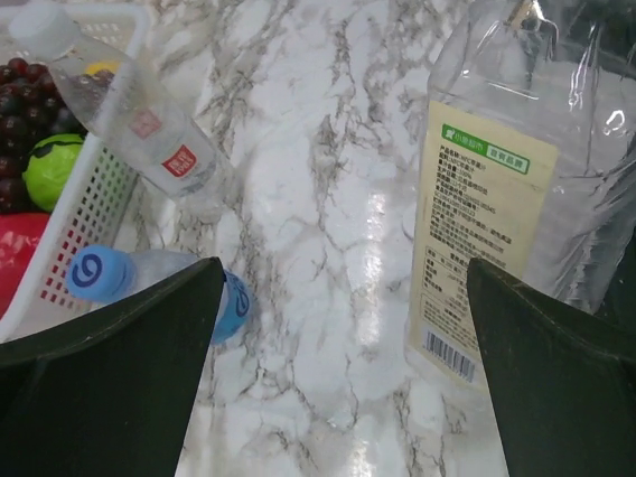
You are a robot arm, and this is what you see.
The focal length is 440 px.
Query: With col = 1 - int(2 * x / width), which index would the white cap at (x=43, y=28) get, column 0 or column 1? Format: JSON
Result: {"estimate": "column 1"}
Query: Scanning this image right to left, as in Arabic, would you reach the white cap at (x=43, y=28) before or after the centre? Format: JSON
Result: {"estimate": "after"}
